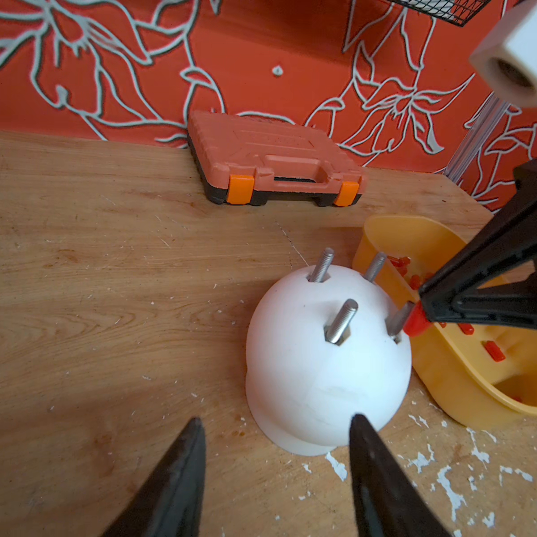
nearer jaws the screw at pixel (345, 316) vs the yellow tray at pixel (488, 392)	the screw
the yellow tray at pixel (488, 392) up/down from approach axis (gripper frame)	down 10.7 cm
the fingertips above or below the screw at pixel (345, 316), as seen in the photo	below
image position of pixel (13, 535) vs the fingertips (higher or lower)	lower
